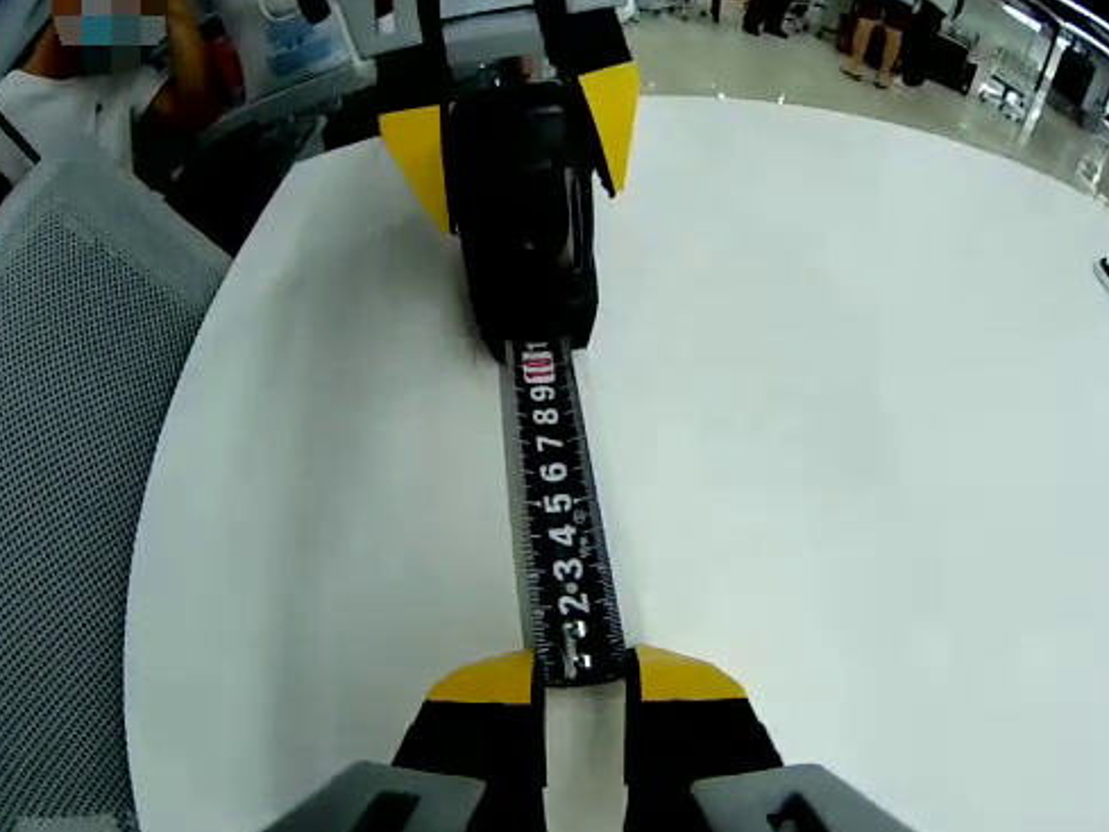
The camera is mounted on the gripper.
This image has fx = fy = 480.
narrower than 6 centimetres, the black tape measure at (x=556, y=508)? Yes.
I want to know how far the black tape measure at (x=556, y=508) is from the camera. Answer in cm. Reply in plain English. It's about 13.8 centimetres away.
